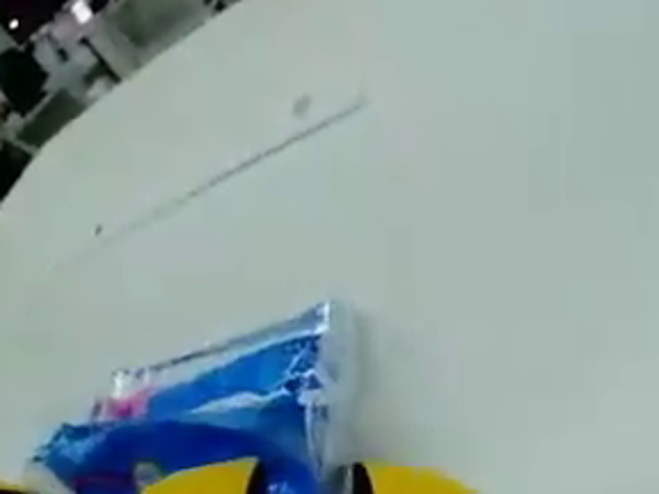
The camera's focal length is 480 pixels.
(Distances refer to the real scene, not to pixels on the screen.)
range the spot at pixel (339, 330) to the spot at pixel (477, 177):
8.7 cm
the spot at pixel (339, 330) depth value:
16.3 cm
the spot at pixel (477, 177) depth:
19.5 cm
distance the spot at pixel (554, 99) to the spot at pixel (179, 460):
21.6 cm
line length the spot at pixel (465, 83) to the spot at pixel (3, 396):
37.5 cm
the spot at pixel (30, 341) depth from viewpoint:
32.0 cm
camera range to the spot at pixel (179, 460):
15.4 cm
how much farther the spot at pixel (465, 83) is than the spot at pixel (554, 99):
4.4 cm
